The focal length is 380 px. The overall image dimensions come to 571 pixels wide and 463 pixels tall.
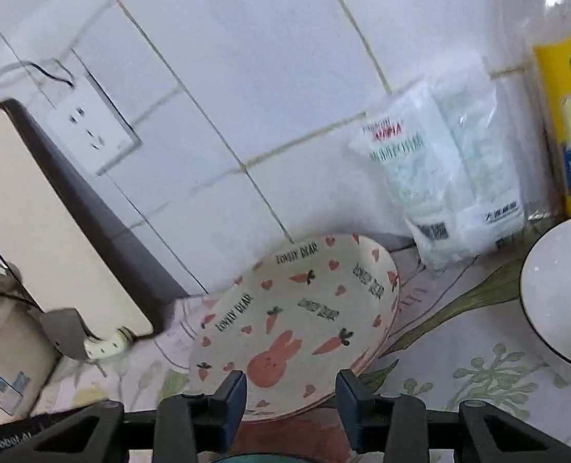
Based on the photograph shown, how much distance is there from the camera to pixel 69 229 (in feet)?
1.355

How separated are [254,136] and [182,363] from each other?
0.819 ft

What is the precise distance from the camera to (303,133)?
0.316 metres

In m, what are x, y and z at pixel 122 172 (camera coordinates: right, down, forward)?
(-0.177, -0.069, 0.393)

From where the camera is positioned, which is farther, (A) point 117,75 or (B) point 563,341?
(A) point 117,75

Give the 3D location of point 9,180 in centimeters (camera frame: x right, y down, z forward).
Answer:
(-36.0, -8.4, 40.7)

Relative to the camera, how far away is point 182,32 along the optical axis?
28.0 centimetres

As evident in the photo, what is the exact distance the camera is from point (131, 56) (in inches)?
11.86

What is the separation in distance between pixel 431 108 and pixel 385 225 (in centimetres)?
13.1

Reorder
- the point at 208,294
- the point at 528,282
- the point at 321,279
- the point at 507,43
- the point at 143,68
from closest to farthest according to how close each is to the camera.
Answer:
1. the point at 528,282
2. the point at 507,43
3. the point at 143,68
4. the point at 321,279
5. the point at 208,294

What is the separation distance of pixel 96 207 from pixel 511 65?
45.5cm

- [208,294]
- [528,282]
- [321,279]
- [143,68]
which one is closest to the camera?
[528,282]

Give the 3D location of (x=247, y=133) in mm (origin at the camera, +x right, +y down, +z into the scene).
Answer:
(-33, -88, 330)

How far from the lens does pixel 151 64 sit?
0.996 ft

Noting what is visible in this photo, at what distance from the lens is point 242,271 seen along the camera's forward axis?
44.4 centimetres

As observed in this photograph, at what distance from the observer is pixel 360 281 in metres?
0.332

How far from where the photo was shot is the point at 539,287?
18.3cm

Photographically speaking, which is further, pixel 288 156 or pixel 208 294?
pixel 208 294

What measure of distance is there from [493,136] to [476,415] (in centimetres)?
22.6

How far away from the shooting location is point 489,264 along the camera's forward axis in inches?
10.72

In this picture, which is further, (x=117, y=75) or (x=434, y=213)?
(x=117, y=75)

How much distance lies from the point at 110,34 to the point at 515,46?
32.8 cm

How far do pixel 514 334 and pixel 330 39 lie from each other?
245mm
